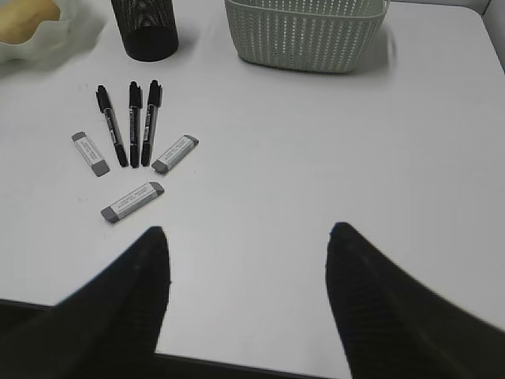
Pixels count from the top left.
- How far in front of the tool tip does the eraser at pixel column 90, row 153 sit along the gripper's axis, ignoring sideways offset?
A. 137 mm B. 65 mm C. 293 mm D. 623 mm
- C. 293 mm
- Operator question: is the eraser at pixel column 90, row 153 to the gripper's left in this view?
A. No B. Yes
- B. Yes
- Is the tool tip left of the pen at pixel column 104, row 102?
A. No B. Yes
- A. No
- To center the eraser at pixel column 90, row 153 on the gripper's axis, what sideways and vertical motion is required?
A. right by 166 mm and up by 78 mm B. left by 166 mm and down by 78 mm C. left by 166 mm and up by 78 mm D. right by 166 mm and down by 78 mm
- B. left by 166 mm and down by 78 mm
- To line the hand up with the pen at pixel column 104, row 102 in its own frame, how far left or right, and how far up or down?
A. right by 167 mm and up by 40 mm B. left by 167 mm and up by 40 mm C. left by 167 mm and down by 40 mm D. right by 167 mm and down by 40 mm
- C. left by 167 mm and down by 40 mm
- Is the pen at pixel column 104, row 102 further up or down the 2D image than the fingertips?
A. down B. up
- B. up
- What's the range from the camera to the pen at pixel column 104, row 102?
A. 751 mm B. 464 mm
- B. 464 mm
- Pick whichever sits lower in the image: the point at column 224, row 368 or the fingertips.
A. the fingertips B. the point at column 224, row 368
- B. the point at column 224, row 368
